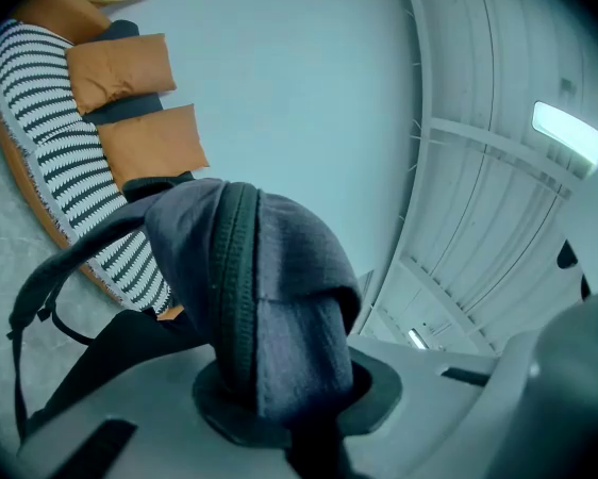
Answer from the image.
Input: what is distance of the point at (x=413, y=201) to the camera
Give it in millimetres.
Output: 1747 millimetres
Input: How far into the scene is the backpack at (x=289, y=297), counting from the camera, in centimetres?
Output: 6.8 centimetres
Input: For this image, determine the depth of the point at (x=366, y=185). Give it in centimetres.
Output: 157.5 centimetres
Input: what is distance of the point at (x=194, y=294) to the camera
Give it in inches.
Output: 2.7 inches
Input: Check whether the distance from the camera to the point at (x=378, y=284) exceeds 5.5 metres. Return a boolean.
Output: false
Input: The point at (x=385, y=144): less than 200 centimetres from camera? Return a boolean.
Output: true
